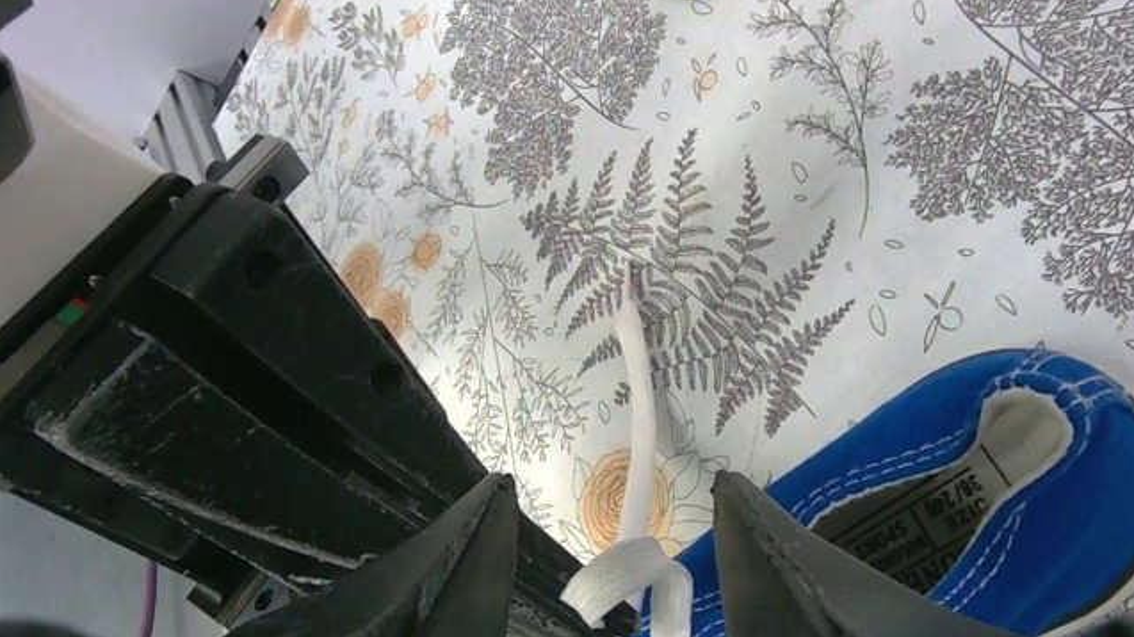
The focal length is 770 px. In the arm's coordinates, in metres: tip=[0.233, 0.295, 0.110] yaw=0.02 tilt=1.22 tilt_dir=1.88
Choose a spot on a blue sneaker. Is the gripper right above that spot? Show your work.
Blue sneaker: at (1053, 445)
Where the gripper would land: (832, 519)
Error right in the image ≈ 0.072 m
Error up in the image ≈ 0.004 m
Image right, in the arm's axes = (cos(yaw), sin(yaw)) = (cos(0.02), sin(0.02)) = (1.000, 0.020)
Image up, in the arm's axes = (-sin(yaw), cos(yaw)) = (-0.020, 1.000)
Move = error right · image right + error up · image up = 0.072 · (1.000, 0.020) + 0.004 · (-0.020, 1.000) = (0.072, 0.005) m
New position = tip + move = (0.233, 0.295) + (0.072, 0.005) = (0.305, 0.300) m
Distance to move = √(0.072² + 0.005²) = 0.072 m
Lined up (within 0.02 m)? 0.072 ≥ 0.02, so no
